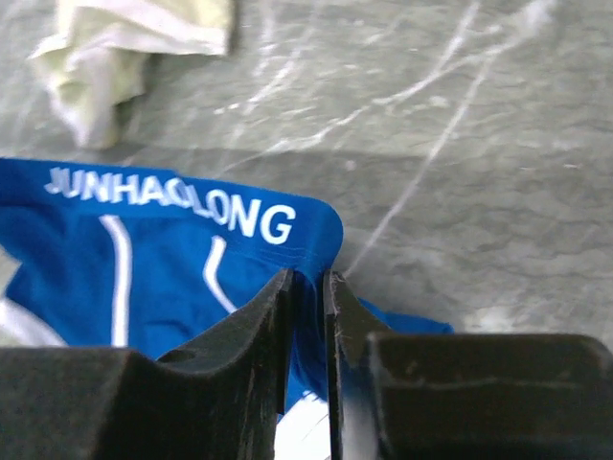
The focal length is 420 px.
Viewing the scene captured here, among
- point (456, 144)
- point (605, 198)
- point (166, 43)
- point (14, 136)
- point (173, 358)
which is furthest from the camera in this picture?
point (14, 136)

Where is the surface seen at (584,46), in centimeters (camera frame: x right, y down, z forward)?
(12.1, -8.0, 17.3)

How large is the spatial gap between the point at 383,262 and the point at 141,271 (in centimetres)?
15.8

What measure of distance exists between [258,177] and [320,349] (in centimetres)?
12.3

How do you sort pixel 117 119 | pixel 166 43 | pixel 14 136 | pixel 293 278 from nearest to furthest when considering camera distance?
pixel 293 278 < pixel 166 43 < pixel 117 119 < pixel 14 136

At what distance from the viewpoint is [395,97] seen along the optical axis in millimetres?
210

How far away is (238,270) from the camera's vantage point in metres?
0.238

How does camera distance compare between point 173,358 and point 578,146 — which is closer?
point 173,358

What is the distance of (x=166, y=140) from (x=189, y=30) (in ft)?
0.231

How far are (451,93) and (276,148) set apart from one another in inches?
3.93

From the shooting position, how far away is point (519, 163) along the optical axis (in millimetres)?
185

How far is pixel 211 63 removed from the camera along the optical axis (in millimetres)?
261

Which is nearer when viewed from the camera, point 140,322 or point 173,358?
point 173,358

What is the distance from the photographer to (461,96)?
19.6cm

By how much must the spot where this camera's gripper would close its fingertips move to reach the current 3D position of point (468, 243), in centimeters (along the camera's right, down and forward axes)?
(7.7, -1.1, 4.7)

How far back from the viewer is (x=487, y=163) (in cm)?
19.2

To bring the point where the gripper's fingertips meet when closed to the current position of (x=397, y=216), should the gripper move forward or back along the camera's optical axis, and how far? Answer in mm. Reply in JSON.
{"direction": "forward", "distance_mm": 62}

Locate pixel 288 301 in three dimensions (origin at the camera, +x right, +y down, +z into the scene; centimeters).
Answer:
(-0.5, 2.3, 13.3)

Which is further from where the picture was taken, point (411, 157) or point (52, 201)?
point (52, 201)

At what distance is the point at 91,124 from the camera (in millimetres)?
286

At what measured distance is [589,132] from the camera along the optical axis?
0.568ft

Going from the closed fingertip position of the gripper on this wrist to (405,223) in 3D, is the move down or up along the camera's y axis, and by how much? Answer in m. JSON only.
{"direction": "up", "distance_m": 0.021}

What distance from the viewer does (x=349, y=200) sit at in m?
0.222

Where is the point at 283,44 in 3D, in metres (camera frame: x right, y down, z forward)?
(-0.013, -0.106, 0.238)

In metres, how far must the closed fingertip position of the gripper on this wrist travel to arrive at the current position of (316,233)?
0.030

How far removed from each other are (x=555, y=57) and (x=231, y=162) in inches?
7.01

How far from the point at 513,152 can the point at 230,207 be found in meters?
0.135
